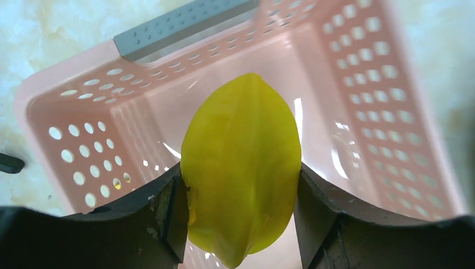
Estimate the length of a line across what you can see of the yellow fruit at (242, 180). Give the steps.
True size ≈ 8.1 cm
Edges: (232, 81), (251, 253)
Apparent size = sqrt((251 - 232)^2 + (253 - 81)^2) = 173 px
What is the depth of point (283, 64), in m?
0.209
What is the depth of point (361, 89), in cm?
18.4
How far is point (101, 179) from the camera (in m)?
0.162
